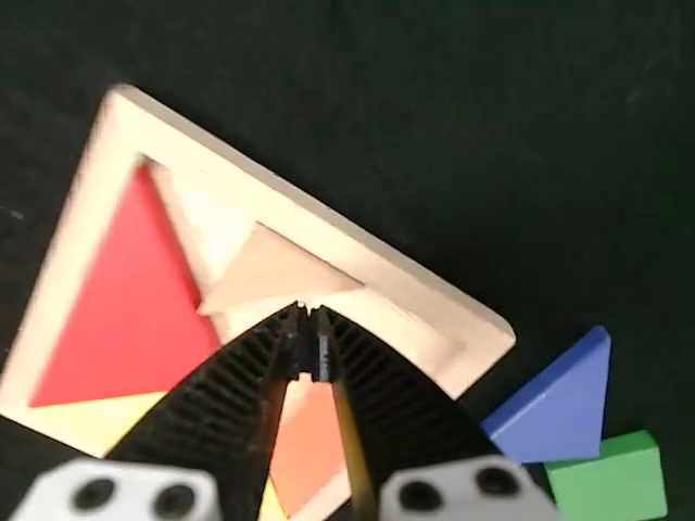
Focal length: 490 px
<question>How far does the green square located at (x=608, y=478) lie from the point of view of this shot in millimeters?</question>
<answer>164 millimetres</answer>
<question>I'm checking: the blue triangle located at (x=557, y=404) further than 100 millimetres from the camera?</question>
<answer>yes</answer>
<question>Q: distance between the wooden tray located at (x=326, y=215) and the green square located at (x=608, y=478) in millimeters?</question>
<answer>130 millimetres</answer>
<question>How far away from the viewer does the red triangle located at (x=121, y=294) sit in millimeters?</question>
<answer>141 millimetres</answer>
